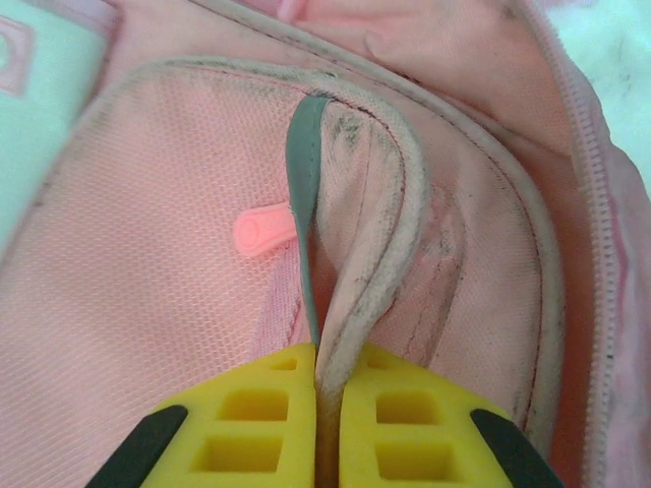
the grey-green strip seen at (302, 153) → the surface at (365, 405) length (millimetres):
71
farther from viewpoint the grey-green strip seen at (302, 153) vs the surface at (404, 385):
grey-green strip seen at (302, 153)
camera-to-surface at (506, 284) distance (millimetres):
107
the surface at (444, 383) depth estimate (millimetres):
72
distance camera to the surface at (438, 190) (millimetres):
112
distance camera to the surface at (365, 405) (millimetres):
66
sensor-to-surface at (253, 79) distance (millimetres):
128
